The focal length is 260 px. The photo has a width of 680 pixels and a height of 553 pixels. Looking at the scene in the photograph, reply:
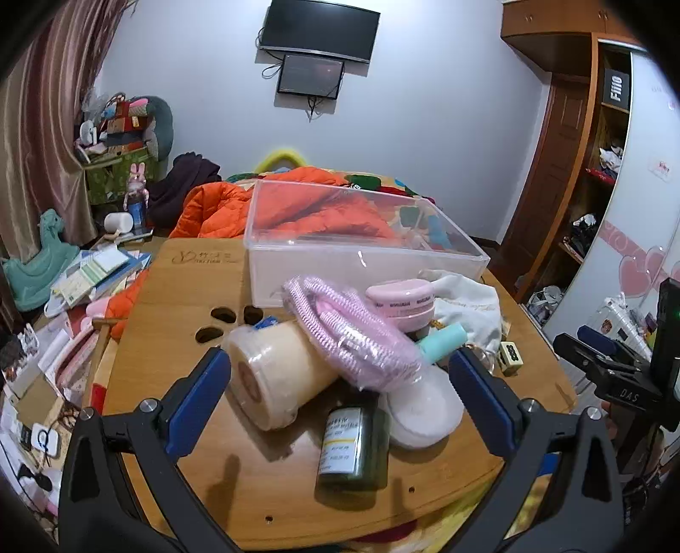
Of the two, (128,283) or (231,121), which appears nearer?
(128,283)

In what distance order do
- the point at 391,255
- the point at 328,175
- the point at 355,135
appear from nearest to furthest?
the point at 391,255, the point at 328,175, the point at 355,135

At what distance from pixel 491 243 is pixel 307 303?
9.110 ft

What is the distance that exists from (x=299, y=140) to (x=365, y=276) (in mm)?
1702

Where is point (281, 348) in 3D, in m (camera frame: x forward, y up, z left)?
(0.139, -0.041, 0.033)

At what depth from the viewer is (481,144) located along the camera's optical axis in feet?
5.86

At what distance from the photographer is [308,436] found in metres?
0.16

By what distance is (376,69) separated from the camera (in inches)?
54.28

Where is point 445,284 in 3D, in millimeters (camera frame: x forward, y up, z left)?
(252, -10, -108)

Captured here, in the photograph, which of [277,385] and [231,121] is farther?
[231,121]

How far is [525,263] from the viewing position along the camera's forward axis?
1972mm

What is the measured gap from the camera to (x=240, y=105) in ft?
4.59

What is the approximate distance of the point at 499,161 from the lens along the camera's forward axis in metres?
1.89

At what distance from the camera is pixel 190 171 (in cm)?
86.4

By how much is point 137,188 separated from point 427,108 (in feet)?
6.25

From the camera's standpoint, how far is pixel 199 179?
2.945 feet

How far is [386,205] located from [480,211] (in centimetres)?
227.7

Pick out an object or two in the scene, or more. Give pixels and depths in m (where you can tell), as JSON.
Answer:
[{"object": "white cloth bag", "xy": [467, 306], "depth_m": 0.243}, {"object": "wooden lap table", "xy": [187, 289], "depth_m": 0.238}, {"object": "pink case", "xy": [401, 304], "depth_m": 0.200}, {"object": "wardrobe", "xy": [595, 170]}, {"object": "dark green bottle", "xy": [355, 451], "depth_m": 0.115}, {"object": "teal tube", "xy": [442, 340], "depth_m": 0.203}]
